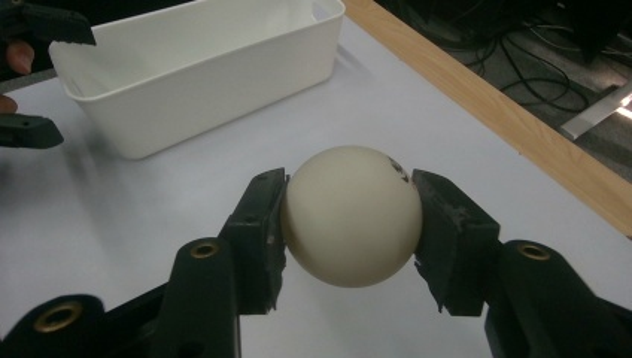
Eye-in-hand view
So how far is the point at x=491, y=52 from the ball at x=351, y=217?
approx. 177.2 centimeters
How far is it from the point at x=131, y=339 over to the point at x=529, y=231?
approx. 35.6 centimeters
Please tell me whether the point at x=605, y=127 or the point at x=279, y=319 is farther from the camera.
the point at x=605, y=127
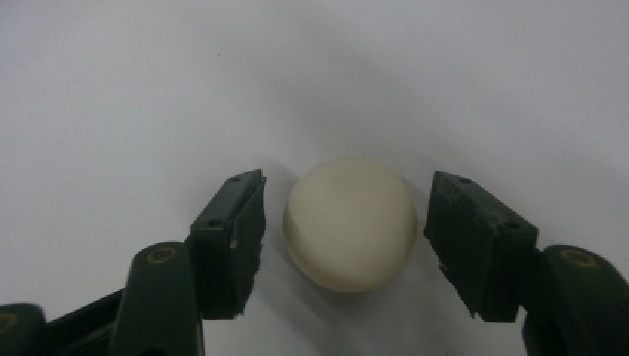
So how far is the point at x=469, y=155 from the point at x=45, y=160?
approx. 16.5 centimeters
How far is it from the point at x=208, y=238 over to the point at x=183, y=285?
approx. 1.2 centimeters
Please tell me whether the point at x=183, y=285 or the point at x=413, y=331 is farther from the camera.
the point at x=413, y=331
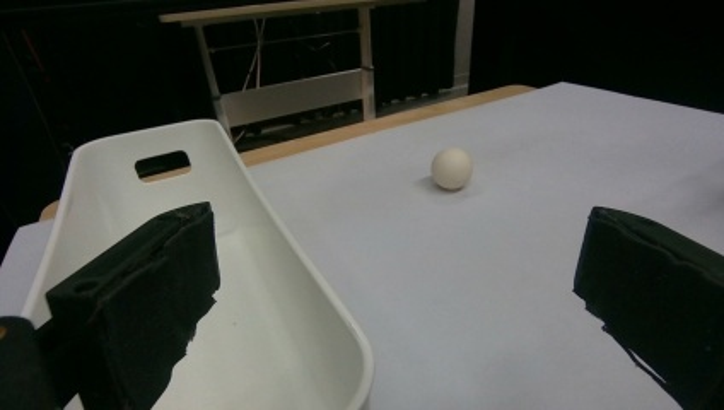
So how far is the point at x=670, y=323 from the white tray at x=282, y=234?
approx. 12.9 centimeters
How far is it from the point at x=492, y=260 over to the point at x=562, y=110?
approx. 38.3 centimeters
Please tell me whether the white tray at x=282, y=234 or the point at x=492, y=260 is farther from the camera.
the point at x=492, y=260
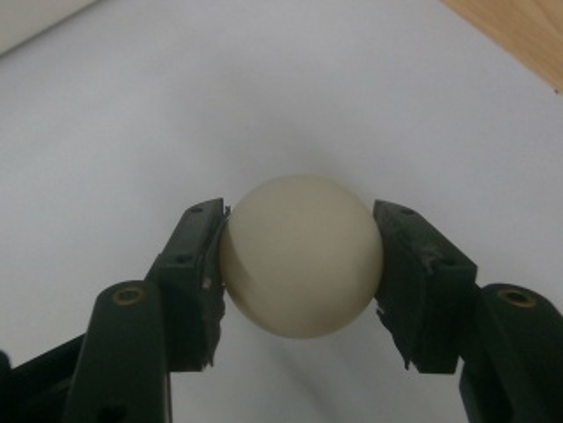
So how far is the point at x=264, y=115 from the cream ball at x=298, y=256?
approx. 13.7 centimeters
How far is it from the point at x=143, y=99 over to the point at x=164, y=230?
approx. 7.5 centimeters
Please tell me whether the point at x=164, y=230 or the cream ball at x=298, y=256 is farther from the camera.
the point at x=164, y=230
